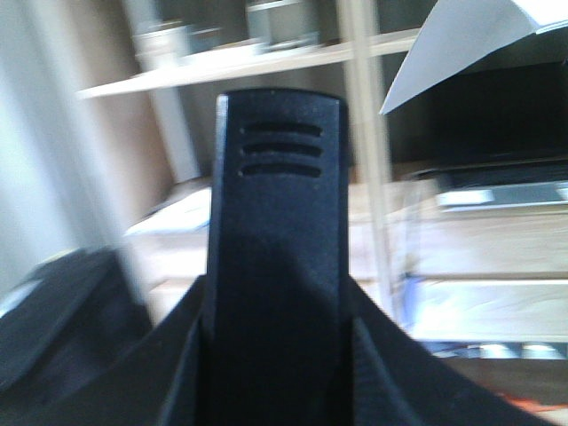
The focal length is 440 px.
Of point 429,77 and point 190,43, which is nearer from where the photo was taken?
point 429,77

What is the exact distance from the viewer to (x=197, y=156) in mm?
1259

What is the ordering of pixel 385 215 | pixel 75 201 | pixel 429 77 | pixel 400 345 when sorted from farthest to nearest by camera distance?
pixel 75 201, pixel 385 215, pixel 429 77, pixel 400 345

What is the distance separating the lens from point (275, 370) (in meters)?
0.092

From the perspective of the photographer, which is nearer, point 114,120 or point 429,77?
point 429,77

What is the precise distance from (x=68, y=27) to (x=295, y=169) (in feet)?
2.977

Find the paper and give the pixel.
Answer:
[461,44]

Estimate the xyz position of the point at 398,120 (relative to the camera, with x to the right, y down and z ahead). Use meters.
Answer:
(0.343, -0.204, 1.226)

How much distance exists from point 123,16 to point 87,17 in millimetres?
97

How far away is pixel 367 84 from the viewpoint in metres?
0.817

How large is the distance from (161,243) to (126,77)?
0.398 m

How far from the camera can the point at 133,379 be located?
0.238 feet

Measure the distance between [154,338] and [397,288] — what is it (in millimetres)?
984

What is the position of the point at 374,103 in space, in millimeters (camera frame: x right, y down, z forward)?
(185, -169, 824)

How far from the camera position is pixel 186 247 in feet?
3.516

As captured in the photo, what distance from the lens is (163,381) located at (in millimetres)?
72

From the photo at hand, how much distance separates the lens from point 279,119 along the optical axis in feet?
0.330

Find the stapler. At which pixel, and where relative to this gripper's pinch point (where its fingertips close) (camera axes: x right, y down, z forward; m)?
[277, 222], offset (0.000, -0.024, -0.023)

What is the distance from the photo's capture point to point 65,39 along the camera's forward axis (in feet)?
2.758
